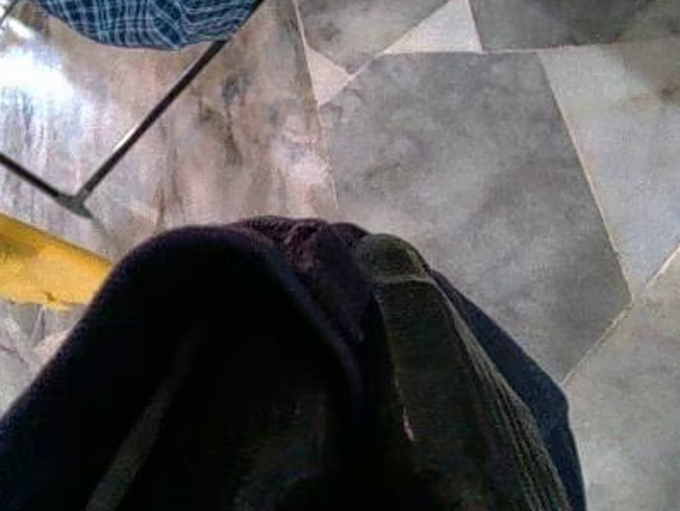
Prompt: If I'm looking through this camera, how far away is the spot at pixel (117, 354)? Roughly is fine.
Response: 0.06m

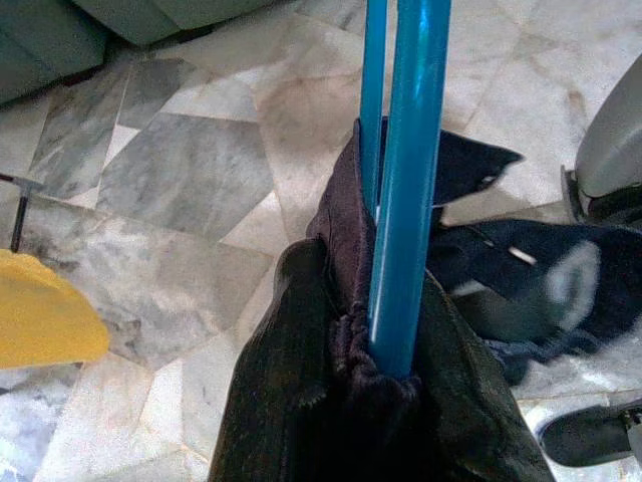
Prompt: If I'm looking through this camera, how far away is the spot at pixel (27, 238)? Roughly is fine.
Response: 1.10m

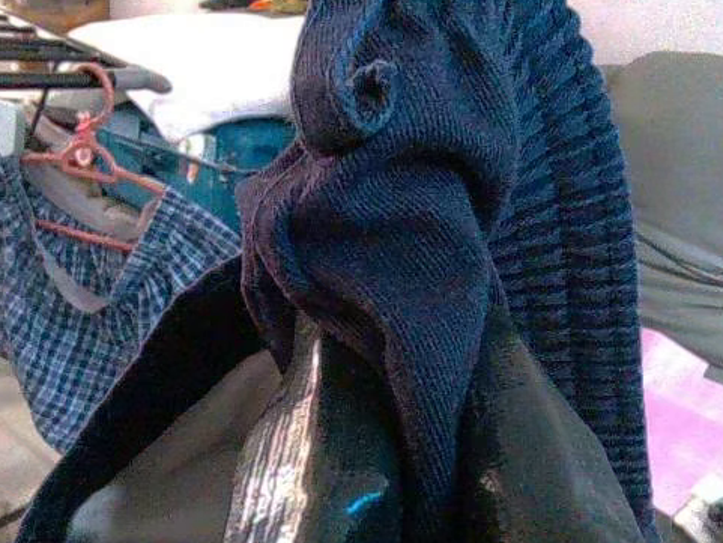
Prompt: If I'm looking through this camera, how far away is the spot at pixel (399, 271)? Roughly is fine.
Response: 0.06m

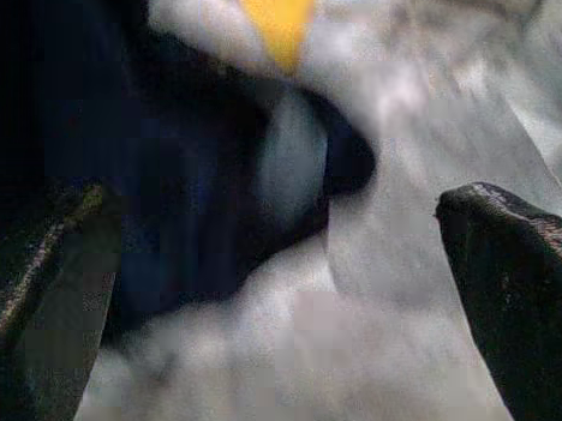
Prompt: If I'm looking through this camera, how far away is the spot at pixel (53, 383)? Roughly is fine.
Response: 0.07m

